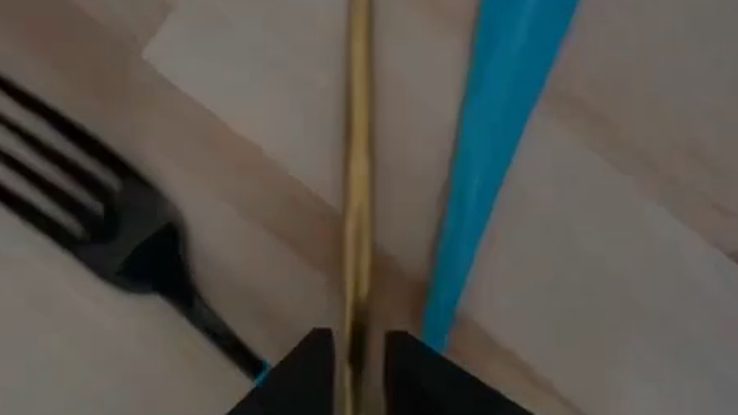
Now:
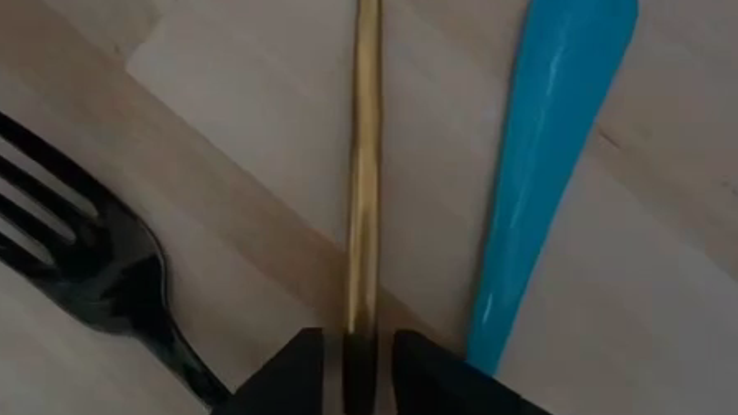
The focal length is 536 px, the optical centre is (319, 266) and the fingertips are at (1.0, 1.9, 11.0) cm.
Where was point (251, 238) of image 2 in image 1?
[258, 204]
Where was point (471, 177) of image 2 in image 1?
[443, 138]
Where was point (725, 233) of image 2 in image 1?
[684, 190]
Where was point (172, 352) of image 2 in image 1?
[192, 312]
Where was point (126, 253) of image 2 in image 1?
[147, 222]
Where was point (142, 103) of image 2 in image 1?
[158, 86]
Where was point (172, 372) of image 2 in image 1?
[193, 328]
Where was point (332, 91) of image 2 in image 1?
[326, 72]
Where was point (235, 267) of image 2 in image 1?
[245, 230]
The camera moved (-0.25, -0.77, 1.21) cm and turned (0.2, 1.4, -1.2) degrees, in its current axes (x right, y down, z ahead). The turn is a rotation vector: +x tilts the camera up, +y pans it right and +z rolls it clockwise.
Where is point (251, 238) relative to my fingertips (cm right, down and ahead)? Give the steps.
Match in image 1: (258, 204)
Lens distortion: small
Without the rotation = (258, 204) rotated by (-0.2, -1.4, 1.2) degrees = (246, 204)
Parallax in y = 204 - 238 = -34 px
Pixels from centre = 204 - 266 = -62 px
Depth = (focal length * move down - pixels from centre * move ahead) / parallax = (536 * (-0.77) - (-62) * 1.21) / (-34) = (-412.72 - (-75.02)) / (-34) = -337.7 / (-34) = 9.9 cm
Right of the camera = (x - centre x) * depth / focal length = (251 - 319) * 9.9 / 536 = -1.3 cm
Down from the camera = (y - centre y) * depth / focal length = (238 - 266) * 9.9 / 536 = -0.5 cm
Offset = (right, down, depth) - fingertips = (-1.3, -0.5, 9.9) - (1.0, 1.9, 11.0) = (-2.3, -2.4, -1.1) cm
Between the fingers? no
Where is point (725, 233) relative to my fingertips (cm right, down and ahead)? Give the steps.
Match in image 1: (684, 190)
Lens distortion: small
Without the rotation = (684, 190) rotated by (-0.2, -1.4, 1.2) degrees = (666, 201)
Parallax in x = 666 - 725 = -59 px
Pixels from centre = 666 - 319 = 347 px
Depth = (focal length * move right - pixels from centre * move ahead) / parallax = (536 * (-0.25) - 347 * 1.21) / (-59) = (-134 - 419.87) / (-59) = -553.87 / (-59) = 9.4 cm
Right of the camera = (x - centre x) * depth / focal length = (725 - 319) * 9.4 / 536 = 7.1 cm
Down from the camera = (y - centre y) * depth / focal length = (233 - 266) * 9.4 / 536 = -0.6 cm
Offset = (right, down, depth) - fingertips = (7.1, -0.6, 9.4) - (1.0, 1.9, 11.0) = (6.1, -2.5, -1.6) cm
Between the fingers? no
